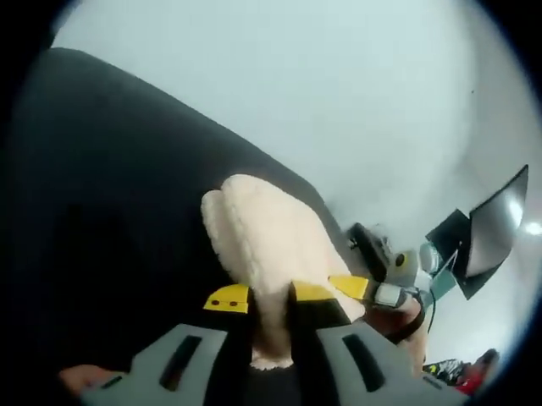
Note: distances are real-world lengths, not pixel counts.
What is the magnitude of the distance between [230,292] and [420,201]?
5.389 ft

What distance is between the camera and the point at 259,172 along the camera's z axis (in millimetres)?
414

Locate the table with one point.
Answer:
(109, 211)

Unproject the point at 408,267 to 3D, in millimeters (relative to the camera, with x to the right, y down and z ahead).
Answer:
(225, 106, 225)

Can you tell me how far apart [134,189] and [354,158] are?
73.7 centimetres

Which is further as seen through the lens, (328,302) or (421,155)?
(421,155)

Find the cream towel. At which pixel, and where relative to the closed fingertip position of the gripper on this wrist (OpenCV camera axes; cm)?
(271,255), offset (0.0, -1.5, -0.1)

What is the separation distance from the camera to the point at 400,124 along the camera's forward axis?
22.00 inches

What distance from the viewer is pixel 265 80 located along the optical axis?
1.249 feet

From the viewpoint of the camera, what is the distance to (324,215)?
1.994ft

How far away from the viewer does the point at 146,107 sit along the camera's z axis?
0.220 m

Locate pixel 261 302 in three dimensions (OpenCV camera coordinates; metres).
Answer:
(-0.009, 0.064, 0.105)

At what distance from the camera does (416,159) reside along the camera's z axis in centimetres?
75.5

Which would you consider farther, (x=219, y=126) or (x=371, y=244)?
(x=371, y=244)

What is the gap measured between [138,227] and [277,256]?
125 millimetres

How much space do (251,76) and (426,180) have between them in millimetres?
1295

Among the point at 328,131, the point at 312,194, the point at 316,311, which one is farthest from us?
the point at 312,194

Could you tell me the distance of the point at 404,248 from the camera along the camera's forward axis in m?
1.584

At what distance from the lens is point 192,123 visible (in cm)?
31.5
